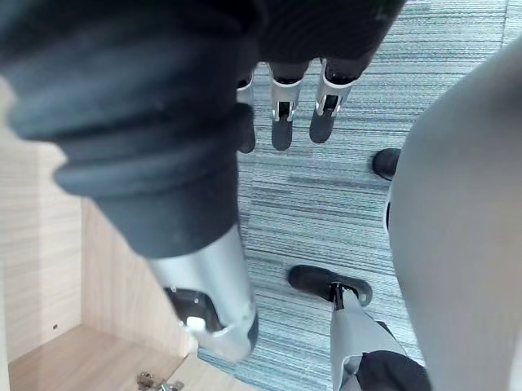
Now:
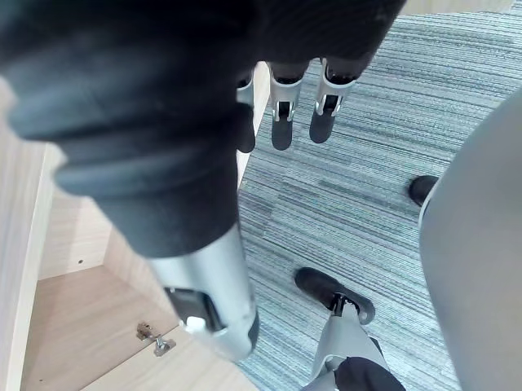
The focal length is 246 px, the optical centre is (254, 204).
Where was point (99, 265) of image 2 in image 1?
[78, 324]
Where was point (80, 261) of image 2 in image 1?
[54, 327]
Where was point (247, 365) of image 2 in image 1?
[262, 381]
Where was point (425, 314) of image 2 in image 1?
hidden
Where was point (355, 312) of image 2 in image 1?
[354, 297]
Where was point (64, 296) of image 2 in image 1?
[46, 370]
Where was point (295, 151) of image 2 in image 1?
[257, 153]
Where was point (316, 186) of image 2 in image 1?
[285, 183]
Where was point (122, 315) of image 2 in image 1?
[117, 372]
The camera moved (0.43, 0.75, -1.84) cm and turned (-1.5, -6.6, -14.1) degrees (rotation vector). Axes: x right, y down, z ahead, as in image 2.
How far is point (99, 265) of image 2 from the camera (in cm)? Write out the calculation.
Same point in image 1: (78, 324)
Lens distortion: small
Without the rotation = (78, 324) rotated by (1.5, 6.6, 14.1) degrees = (98, 269)
Parallax in y = 269 - 265 = 4 px, too small to triangulate
Depth ~ 79.7 cm
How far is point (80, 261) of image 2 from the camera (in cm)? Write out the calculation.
Same point in image 1: (54, 327)
Lens distortion: small
Without the rotation = (54, 327) rotated by (1.5, 6.6, 14.1) degrees = (78, 265)
Parallax in y = 265 - 261 = 4 px, too small to triangulate
Depth ~ 73.9 cm
